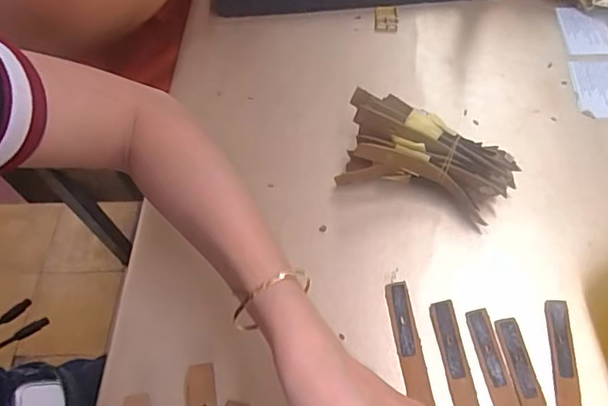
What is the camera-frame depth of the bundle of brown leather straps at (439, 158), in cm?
40.0
